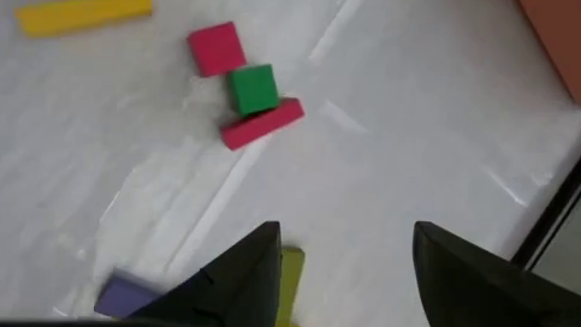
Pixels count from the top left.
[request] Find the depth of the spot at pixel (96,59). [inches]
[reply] around 10.6 in
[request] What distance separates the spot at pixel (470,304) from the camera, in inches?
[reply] around 2.9 in
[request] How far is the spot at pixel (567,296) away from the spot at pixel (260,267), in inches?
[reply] around 2.1 in
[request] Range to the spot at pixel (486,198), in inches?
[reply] around 16.1 in
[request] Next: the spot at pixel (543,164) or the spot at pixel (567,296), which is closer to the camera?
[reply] the spot at pixel (567,296)
